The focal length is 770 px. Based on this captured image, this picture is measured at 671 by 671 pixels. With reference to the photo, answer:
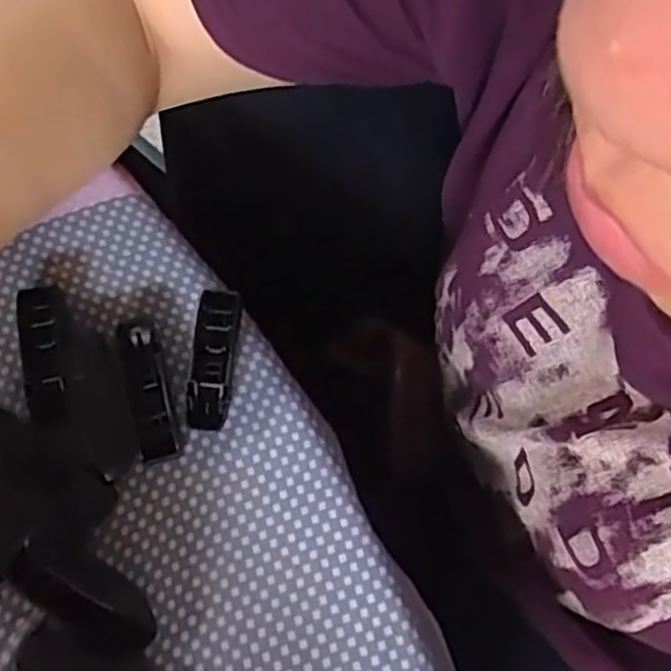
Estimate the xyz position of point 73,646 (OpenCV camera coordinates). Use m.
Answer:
(-0.089, 0.105, 0.265)

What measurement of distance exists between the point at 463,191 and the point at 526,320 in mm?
80

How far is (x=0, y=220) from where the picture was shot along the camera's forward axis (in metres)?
0.277

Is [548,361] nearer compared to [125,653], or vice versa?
[125,653]

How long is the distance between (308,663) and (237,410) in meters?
0.093

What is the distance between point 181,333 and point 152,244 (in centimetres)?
4.2

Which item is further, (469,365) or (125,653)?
(469,365)

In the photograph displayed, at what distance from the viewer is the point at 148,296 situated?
31.6 cm

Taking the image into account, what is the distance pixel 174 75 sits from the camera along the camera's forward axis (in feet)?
1.078

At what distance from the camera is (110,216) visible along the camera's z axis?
0.324m

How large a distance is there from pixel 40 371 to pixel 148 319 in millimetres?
47

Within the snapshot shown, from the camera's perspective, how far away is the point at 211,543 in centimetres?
29.1

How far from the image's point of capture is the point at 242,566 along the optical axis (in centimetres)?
28.9

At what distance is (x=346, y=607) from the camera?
28.8 centimetres

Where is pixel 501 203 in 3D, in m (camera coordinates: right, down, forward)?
(0.063, -0.050, 0.296)

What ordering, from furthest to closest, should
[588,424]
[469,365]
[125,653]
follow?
[469,365], [588,424], [125,653]

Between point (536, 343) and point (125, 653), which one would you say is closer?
point (125, 653)

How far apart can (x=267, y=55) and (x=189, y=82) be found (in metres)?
0.054

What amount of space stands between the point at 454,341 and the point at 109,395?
16.1 cm

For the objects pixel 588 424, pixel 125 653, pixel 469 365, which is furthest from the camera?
pixel 469 365

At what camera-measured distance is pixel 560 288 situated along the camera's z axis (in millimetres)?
294

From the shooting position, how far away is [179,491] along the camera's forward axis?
29.5 centimetres

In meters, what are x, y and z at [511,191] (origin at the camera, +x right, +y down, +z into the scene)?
(0.066, -0.054, 0.291)
